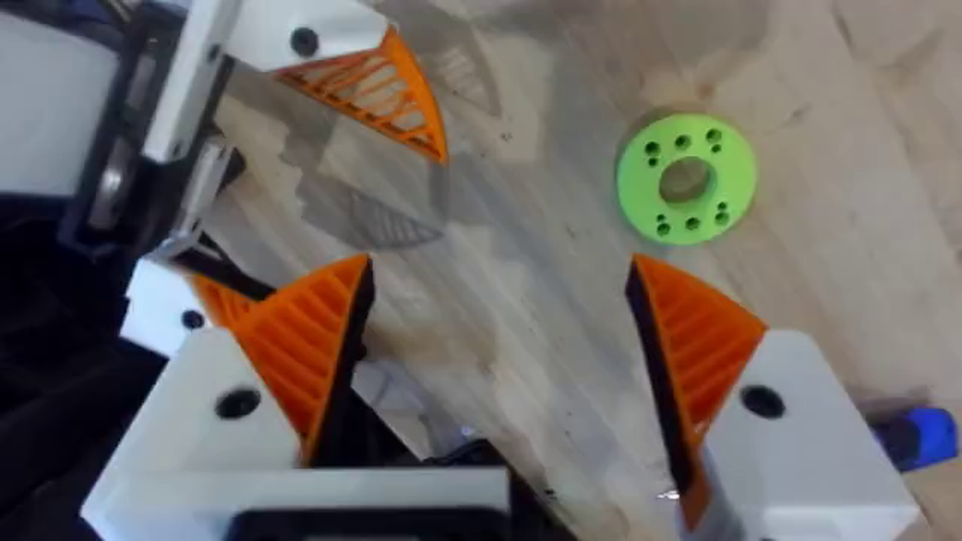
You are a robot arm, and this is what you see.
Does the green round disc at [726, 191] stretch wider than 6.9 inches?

no

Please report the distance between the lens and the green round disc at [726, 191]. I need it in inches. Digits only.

15

